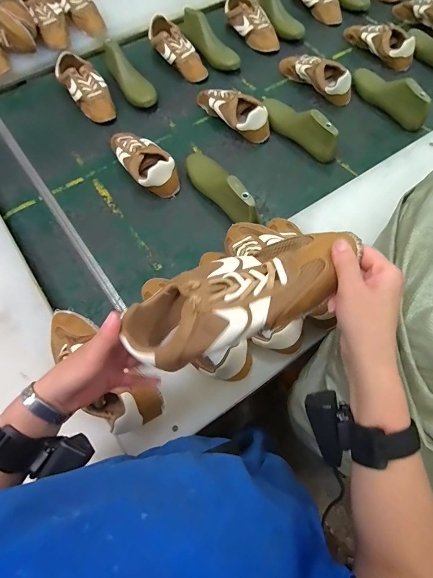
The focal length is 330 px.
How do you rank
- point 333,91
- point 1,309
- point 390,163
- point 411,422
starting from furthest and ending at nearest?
1. point 333,91
2. point 390,163
3. point 1,309
4. point 411,422

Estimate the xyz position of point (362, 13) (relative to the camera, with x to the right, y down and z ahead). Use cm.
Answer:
(50.2, -93.4, 113.5)

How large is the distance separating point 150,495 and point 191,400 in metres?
0.32

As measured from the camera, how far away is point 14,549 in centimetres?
18.1

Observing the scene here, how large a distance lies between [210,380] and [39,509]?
0.36m

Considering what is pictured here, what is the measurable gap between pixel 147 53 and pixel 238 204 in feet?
2.40

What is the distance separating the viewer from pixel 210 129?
36.53 inches

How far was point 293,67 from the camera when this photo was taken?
97.5 cm

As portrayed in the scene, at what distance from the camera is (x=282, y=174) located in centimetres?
83.2

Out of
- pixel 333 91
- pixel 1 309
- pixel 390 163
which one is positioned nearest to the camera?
pixel 1 309

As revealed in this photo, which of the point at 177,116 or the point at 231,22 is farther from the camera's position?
the point at 231,22

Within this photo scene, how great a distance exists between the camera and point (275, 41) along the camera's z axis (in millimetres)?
1069

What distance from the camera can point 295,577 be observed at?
19.9 centimetres

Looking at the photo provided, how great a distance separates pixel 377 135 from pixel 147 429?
36.29 inches

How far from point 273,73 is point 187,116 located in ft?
1.13

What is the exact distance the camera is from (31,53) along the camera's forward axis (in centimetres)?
100.2

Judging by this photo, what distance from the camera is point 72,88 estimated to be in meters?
0.95

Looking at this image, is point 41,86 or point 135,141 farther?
point 41,86

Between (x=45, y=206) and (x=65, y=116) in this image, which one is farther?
(x=65, y=116)

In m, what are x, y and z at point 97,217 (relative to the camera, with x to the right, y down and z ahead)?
(-0.274, -0.165, 0.809)

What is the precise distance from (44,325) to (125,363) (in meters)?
0.32

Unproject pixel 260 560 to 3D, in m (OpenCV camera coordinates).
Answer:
(0.028, 0.170, 0.197)

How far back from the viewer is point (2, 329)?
616 mm
